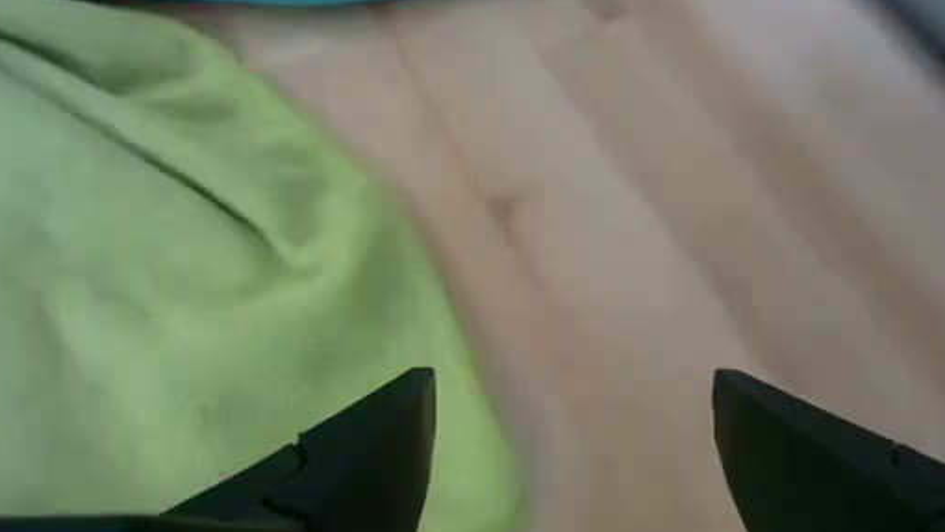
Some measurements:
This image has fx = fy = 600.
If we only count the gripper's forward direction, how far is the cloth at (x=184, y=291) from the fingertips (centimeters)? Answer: 5.5 cm
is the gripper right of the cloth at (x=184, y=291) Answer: Yes
